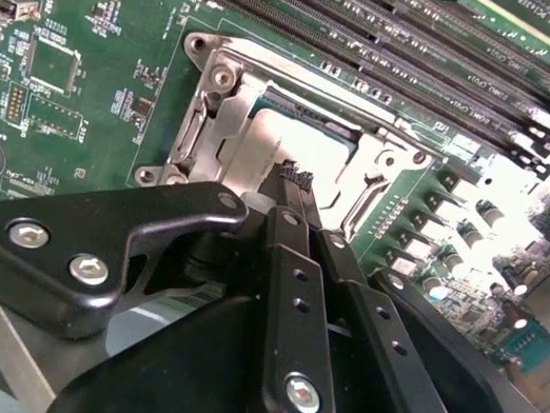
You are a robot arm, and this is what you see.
[request] Compute the depth of the surface at x=323, y=96 in camera coordinates.
[reply] ~6.0 inches
[request] Guess how far the cpu @ x=308, y=142 is from the lens.
[reply] ~6.1 inches
[request] Work out how far the surface at x=384, y=86 is from the camera's viewpoint.
[reply] ~5.9 inches
[request] I want the one farther from the camera, the surface at x=459, y=297 or the surface at x=480, y=26.
[reply] The surface at x=459, y=297
[request] So how far is the cpu @ x=308, y=142 from the surface at x=427, y=179?
[reply] ~2.1 inches
[request] Compare the depth of the surface at x=0, y=360 and the surface at x=427, y=179; which is closer to the camera?
[reply] The surface at x=0, y=360
[request] For this image, determine the depth of the surface at x=360, y=405.
[reply] ~2.9 inches
